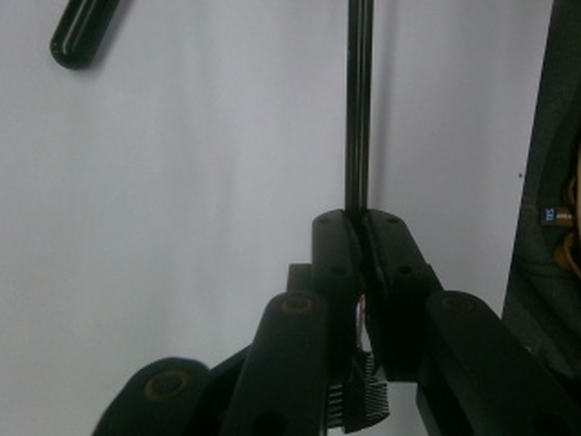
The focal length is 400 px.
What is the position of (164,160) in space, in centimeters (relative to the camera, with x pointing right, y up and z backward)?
(-5.9, 2.7, -19.2)

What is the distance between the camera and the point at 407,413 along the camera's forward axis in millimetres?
189

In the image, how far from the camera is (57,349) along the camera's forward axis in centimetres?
19.0

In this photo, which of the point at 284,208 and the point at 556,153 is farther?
the point at 556,153

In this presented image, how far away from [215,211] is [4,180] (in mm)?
98

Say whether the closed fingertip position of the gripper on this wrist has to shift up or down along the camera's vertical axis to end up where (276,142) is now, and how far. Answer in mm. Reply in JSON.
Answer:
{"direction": "up", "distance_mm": 44}

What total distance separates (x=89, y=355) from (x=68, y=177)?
0.275 ft

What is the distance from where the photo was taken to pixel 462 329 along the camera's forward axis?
64 mm

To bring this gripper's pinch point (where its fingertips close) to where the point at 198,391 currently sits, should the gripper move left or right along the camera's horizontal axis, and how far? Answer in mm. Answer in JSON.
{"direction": "left", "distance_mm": 31}

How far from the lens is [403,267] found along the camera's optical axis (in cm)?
8.3

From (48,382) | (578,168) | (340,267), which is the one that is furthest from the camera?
(578,168)

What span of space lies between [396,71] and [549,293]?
18.1 centimetres

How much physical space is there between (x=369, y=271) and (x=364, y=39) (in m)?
0.06

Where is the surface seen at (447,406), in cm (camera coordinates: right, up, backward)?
(2.7, -3.2, -6.5)

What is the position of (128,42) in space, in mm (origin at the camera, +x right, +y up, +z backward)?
(-77, 84, -192)

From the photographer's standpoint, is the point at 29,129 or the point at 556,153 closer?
the point at 29,129

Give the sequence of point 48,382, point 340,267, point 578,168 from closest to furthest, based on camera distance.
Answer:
point 340,267
point 48,382
point 578,168

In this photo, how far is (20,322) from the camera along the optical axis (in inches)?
7.50

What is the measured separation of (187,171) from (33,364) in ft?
0.37

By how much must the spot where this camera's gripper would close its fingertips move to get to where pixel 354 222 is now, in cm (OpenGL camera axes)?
(0.2, 0.6, -0.9)

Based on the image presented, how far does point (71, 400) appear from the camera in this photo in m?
0.19

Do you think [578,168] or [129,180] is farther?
[578,168]

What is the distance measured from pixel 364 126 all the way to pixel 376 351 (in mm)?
62

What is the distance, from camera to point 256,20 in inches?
7.59

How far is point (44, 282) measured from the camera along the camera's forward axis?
19.1 cm

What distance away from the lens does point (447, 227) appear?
0.627 ft

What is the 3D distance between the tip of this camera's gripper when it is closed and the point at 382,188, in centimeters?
8.6
